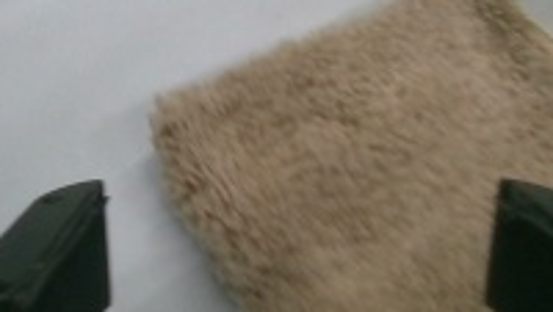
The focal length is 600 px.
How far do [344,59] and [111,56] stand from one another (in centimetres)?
6.6

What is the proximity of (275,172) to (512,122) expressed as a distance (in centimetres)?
7.0

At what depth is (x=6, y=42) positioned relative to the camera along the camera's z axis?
165 millimetres

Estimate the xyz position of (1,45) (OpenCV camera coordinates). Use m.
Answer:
(-0.078, -0.031, 0.164)

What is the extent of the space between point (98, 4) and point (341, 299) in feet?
0.371

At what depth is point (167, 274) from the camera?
5.56 inches

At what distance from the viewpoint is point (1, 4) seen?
0.563ft

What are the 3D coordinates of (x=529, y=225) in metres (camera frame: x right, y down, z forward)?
(0.037, 0.010, 0.089)

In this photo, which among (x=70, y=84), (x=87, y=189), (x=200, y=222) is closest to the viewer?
(x=87, y=189)

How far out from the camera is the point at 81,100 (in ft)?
0.528

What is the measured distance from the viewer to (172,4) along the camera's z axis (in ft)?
0.608

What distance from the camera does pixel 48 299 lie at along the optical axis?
0.067m

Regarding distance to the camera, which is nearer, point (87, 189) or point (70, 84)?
point (87, 189)

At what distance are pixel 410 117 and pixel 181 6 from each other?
3.04 inches

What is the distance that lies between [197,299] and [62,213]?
0.066 m

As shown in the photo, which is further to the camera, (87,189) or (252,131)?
(252,131)

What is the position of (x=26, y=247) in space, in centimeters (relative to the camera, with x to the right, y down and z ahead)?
(-3.1, 1.1, 7.1)

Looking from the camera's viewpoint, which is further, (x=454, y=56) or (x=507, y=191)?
(x=454, y=56)

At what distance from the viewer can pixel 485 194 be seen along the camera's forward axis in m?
0.157

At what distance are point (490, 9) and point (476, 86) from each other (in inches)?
1.21

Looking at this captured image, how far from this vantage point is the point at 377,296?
0.448 feet

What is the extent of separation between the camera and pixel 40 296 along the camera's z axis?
64 mm

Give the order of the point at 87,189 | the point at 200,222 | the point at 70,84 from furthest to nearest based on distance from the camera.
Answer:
the point at 70,84 > the point at 200,222 > the point at 87,189
